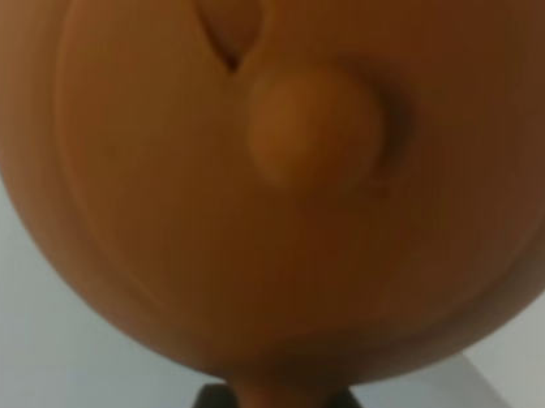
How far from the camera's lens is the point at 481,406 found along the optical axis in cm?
38.7

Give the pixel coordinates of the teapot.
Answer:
(307, 131)

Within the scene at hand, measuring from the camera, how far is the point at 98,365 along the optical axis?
401mm

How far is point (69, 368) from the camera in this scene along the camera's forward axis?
39.9 centimetres

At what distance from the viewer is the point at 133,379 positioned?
0.405 meters

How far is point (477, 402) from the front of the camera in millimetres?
388

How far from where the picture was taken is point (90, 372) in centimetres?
40.1

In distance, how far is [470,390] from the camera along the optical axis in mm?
387
